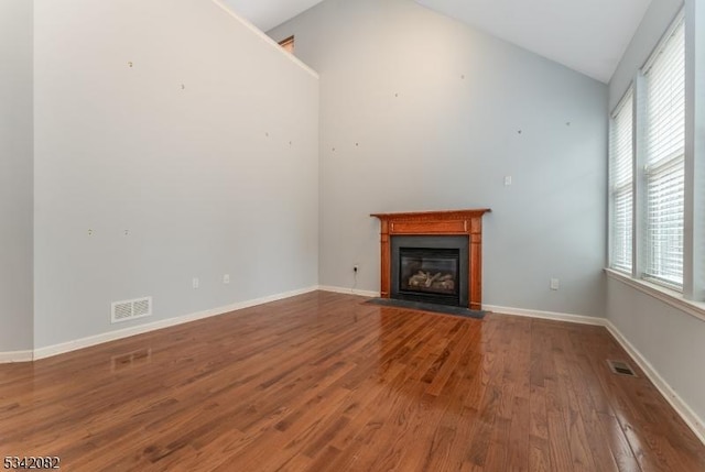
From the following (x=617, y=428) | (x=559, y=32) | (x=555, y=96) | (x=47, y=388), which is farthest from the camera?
(x=555, y=96)

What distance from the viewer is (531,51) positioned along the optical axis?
3742 mm

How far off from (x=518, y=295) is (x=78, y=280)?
4.56 m

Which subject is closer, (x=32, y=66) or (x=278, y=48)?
(x=32, y=66)

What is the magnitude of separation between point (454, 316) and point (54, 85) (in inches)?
174

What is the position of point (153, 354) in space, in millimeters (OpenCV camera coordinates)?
(-1608, 962, 2520)

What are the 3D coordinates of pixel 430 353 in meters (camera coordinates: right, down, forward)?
(0.64, 0.98, 2.58)

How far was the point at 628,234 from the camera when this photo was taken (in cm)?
295

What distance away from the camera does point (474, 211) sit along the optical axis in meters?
3.99

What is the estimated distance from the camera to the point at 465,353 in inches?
101

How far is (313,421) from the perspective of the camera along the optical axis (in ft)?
5.32

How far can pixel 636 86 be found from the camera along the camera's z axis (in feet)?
8.34

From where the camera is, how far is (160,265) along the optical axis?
324 cm

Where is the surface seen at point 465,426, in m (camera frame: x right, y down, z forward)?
(0.58, 0.98, 1.59)

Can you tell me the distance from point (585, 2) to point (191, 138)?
386 cm

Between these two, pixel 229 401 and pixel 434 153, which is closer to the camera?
pixel 229 401

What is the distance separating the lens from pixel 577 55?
3221 millimetres

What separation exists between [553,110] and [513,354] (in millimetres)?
2894

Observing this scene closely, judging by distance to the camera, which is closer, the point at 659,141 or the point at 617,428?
the point at 617,428

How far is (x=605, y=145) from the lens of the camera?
341 cm

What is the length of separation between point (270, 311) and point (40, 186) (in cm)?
245

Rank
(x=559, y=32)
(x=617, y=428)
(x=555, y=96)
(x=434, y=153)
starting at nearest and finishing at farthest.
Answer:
1. (x=617, y=428)
2. (x=559, y=32)
3. (x=555, y=96)
4. (x=434, y=153)

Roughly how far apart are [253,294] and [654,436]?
397 cm
